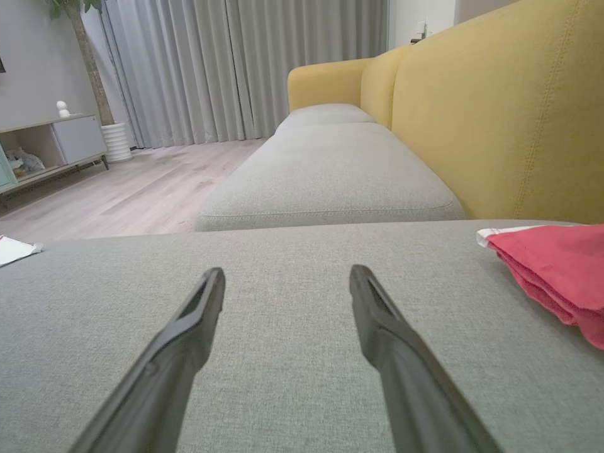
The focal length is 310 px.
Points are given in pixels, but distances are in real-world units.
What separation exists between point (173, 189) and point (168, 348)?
214.3 cm

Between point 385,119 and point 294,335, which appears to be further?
point 385,119

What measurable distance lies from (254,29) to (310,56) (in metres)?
0.635

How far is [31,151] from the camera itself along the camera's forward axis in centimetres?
230.3

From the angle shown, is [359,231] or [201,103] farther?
[201,103]

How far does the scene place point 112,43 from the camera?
11.059ft

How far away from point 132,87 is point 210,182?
2335 millimetres

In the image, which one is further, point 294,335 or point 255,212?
point 255,212

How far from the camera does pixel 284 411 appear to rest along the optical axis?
17.9cm

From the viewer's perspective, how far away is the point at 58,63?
2.714m

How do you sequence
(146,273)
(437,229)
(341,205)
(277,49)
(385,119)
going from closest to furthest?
(146,273)
(437,229)
(341,205)
(385,119)
(277,49)

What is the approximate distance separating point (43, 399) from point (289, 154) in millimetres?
804

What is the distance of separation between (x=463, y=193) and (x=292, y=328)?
60.0cm

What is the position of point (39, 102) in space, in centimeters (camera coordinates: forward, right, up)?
(248.4, -219.0, 104.2)

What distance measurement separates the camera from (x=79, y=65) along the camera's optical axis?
2962mm

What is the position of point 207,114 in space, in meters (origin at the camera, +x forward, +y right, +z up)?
(3.643, -1.104, 1.295)

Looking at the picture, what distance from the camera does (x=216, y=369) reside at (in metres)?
0.207

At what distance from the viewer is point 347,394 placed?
187 millimetres

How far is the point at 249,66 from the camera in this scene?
3.430m

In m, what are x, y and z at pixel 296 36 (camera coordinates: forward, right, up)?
(3.312, -0.061, 1.940)

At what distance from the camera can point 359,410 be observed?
17.8 cm

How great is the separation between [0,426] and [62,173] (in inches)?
135.56

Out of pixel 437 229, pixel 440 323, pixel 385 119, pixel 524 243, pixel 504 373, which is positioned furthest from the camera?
pixel 385 119
